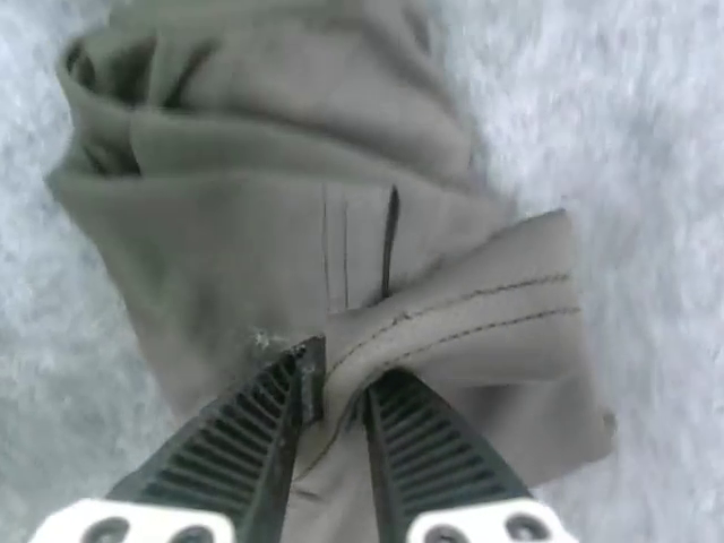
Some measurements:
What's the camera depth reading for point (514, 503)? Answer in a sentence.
From where the picture was taken, point (514, 503) is about 7.7 centimetres away.
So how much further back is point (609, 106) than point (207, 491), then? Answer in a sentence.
Relative to point (207, 491), point (609, 106) is further back by 8.3 centimetres.
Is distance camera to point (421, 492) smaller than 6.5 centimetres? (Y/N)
N
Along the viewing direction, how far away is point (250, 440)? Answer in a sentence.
From the lens, point (250, 440) is about 9.4 centimetres away.
